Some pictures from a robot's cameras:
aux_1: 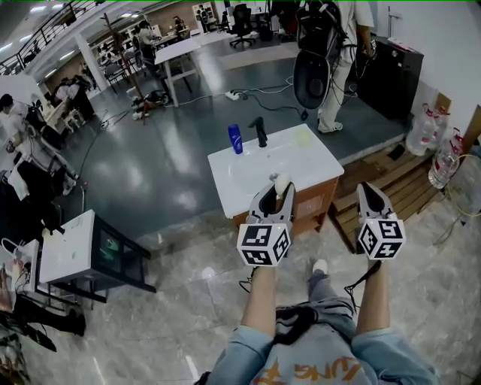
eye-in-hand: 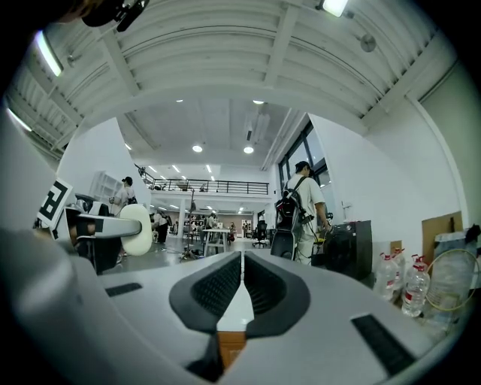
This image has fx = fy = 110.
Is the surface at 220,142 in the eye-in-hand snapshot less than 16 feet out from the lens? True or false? false
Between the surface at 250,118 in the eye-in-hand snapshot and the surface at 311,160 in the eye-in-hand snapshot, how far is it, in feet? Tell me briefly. approx 10.0 feet
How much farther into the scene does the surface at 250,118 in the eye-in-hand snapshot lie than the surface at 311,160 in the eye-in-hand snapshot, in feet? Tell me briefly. Close to 2.4 feet.
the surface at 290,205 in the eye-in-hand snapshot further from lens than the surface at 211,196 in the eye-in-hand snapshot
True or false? false
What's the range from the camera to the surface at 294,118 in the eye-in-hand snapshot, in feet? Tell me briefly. Depth: 12.2 feet.
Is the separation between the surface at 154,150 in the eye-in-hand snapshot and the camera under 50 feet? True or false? true
